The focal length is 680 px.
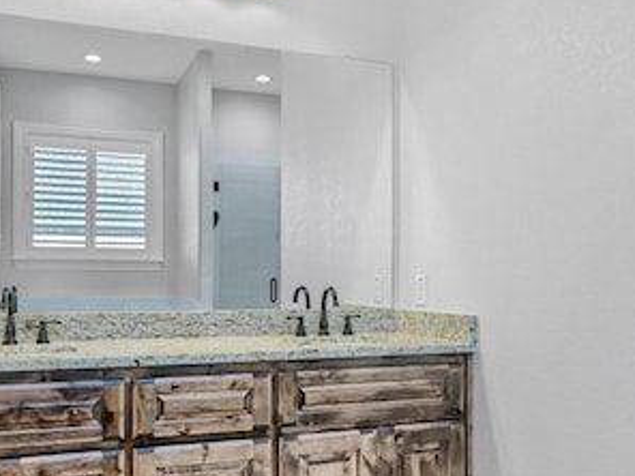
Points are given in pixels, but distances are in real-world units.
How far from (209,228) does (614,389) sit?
1.50 meters

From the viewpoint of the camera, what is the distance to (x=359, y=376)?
2.19 metres

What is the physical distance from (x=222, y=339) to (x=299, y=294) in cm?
41

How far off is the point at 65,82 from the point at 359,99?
1140 millimetres

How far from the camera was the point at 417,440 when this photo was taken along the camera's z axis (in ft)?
7.40

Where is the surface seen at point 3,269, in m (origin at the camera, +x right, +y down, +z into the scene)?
(-1.08, 0.11, 2.29)

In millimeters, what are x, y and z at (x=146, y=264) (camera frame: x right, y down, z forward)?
(-634, 103, 2487)

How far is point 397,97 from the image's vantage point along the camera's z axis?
2.86m

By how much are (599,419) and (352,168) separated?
142cm

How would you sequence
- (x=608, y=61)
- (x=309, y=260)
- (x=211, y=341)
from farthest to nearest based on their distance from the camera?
(x=309, y=260)
(x=211, y=341)
(x=608, y=61)

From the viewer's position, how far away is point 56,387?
181cm

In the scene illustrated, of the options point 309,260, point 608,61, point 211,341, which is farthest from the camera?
point 309,260

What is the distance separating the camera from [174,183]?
8.37 feet

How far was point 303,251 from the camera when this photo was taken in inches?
108

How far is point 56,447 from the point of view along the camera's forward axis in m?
1.80

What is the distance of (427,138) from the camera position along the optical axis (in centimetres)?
266

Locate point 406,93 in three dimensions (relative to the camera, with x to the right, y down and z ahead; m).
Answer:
(0.35, -0.58, 2.82)

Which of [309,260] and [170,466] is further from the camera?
[309,260]

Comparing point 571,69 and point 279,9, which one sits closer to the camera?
point 571,69

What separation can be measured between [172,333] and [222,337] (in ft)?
0.63

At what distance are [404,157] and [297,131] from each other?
45cm

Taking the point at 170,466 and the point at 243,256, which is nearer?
the point at 170,466

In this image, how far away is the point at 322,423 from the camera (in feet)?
6.96
